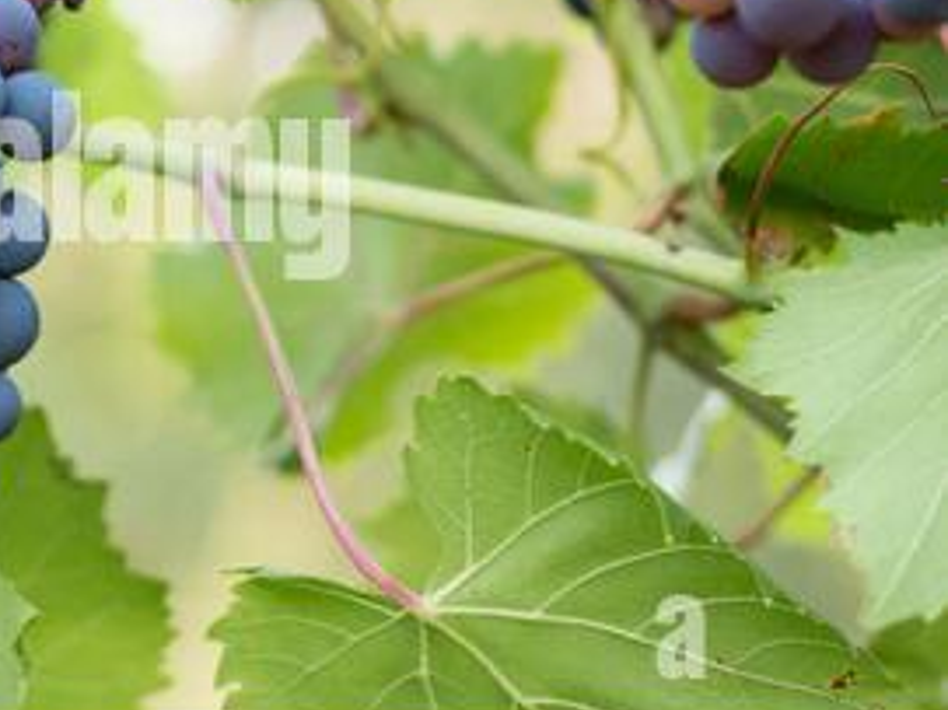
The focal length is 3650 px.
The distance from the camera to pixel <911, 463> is 56.9 cm.
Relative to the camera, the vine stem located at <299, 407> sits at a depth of 63.3 cm.
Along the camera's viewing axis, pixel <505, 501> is 60.2 cm out.
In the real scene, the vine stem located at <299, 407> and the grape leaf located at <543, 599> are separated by 5.9 cm, point to point.
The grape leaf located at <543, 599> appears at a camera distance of 60.0 cm.
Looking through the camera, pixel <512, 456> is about 60.1 cm away.
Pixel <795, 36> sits 59.3 cm from the camera.
